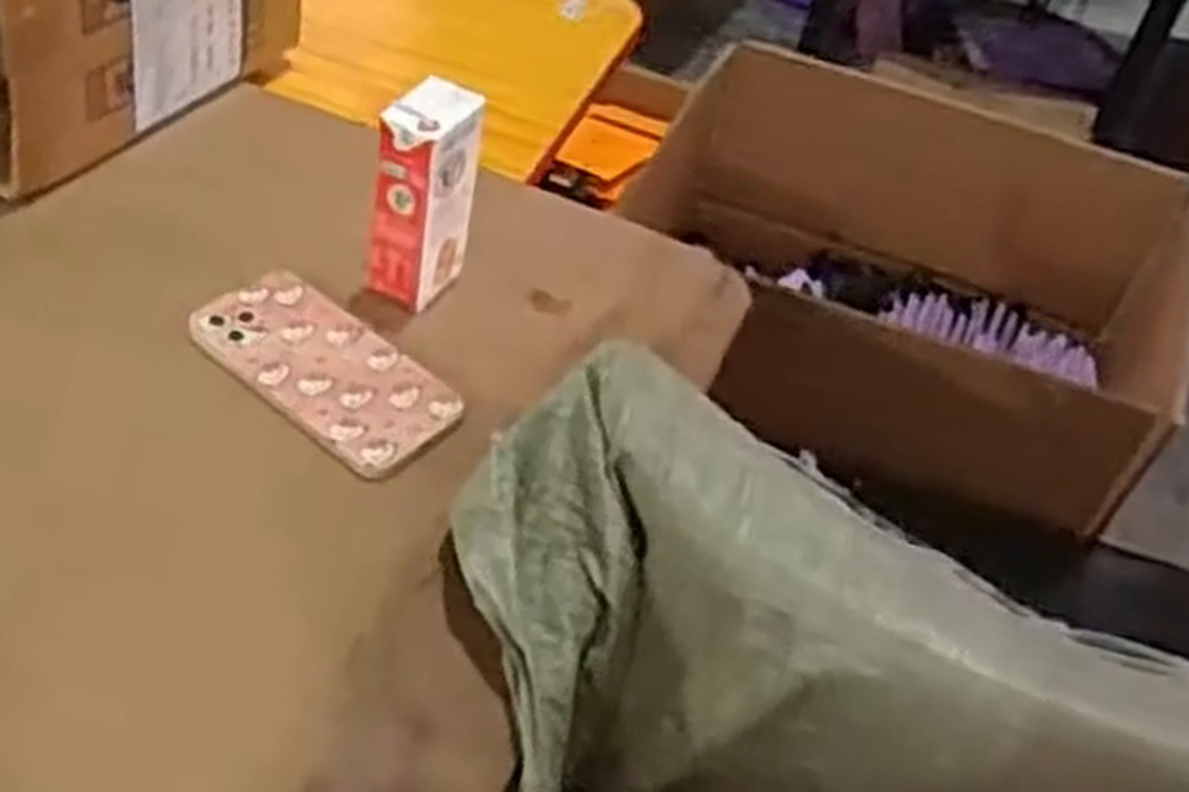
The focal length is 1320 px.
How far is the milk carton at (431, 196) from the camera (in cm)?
79.7
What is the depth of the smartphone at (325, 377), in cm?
77.4
